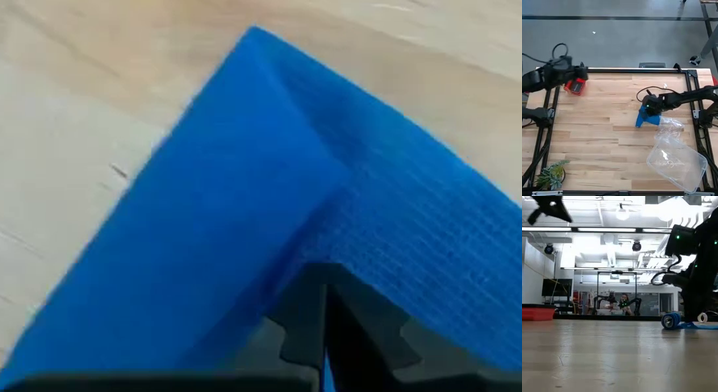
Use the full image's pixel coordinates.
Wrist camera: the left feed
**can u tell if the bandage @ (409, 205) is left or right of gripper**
right

